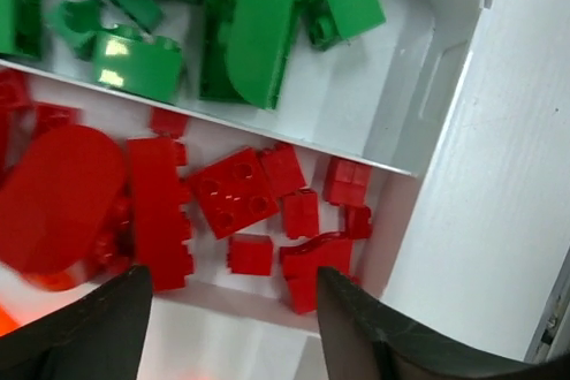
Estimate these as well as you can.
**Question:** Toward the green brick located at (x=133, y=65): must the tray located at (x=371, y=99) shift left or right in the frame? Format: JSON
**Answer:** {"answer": "left"}

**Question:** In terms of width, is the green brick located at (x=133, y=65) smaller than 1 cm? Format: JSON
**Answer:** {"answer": false}

